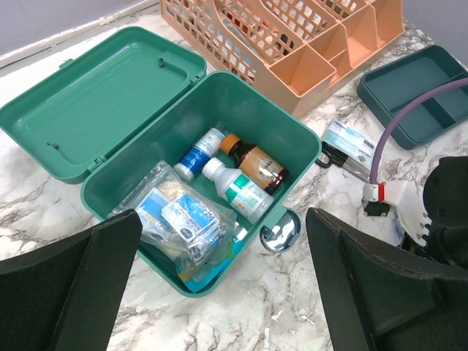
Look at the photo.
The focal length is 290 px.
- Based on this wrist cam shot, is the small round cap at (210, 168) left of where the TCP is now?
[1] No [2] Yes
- 2
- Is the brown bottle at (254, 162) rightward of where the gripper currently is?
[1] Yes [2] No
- 1
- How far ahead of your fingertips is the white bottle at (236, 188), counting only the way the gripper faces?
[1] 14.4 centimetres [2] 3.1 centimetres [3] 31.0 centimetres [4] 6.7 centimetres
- 1
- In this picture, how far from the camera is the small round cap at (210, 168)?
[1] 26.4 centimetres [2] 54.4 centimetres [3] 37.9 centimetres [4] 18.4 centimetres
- 3
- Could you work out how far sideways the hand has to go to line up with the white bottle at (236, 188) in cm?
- 0.8 centimetres to the right
